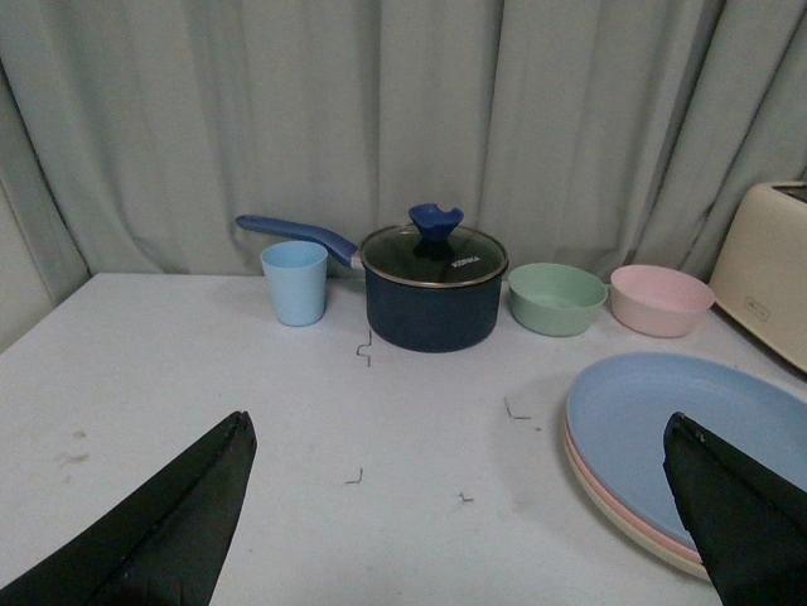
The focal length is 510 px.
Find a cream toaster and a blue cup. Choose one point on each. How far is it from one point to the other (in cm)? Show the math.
Cream toaster: at (758, 283), depth ≈ 58.3 cm
Blue cup: at (295, 265), depth ≈ 60.9 cm
Gap in the image plane ≈ 54.6 cm
Depth gap = 60.9 - 58.3 = 2.6 cm
Straight-line distance = sqrt(gap in the image plane^2 + depth gap^2) = sqrt(54.6^2 + 2.6^2) = 54.7 cm
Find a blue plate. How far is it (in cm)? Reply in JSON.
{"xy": [623, 398], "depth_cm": 47.4}
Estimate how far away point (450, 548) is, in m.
0.355
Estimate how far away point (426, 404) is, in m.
0.490
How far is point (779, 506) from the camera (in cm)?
7.3
